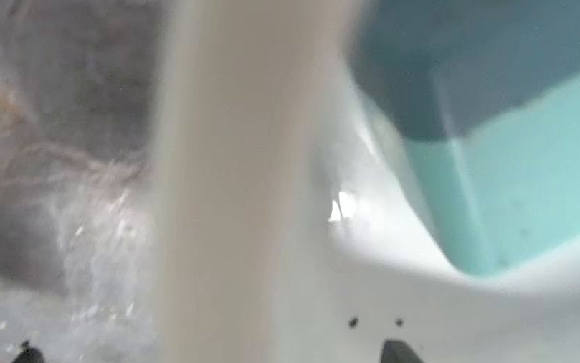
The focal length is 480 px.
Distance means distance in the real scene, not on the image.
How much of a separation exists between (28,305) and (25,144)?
39 millimetres

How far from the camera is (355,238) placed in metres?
0.115

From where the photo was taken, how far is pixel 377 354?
0.137 m

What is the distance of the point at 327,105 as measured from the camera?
94mm

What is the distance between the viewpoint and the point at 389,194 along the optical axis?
11.0 cm

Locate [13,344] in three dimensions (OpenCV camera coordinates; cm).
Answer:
(-6.4, 3.5, 10.7)

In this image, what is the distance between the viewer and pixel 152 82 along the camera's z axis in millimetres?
82

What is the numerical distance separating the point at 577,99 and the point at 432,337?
0.267 feet

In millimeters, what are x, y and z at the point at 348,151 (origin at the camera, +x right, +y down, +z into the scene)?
(11, -6, 102)

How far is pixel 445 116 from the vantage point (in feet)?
0.230

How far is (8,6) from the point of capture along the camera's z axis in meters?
0.069

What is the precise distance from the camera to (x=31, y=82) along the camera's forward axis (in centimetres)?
7.6

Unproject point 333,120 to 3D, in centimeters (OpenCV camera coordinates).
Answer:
(0.8, -1.2, 9.7)

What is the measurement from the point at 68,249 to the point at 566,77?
0.300 ft

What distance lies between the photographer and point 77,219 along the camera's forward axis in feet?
0.307
